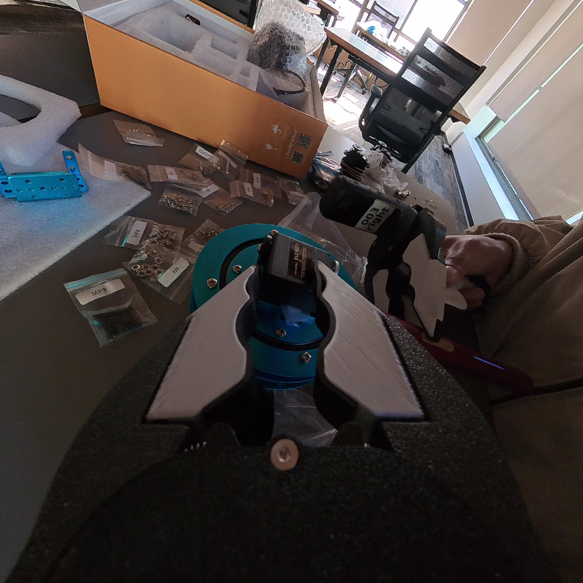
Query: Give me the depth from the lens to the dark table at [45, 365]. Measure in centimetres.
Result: 15.8 cm
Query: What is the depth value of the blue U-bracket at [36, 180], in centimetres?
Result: 19.9 cm
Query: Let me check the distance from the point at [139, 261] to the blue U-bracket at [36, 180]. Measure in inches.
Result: 3.8 in
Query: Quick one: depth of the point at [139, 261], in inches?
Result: 8.6 in
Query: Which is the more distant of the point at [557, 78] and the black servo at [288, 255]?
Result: the point at [557, 78]
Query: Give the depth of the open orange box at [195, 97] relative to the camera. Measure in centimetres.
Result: 31.5 cm
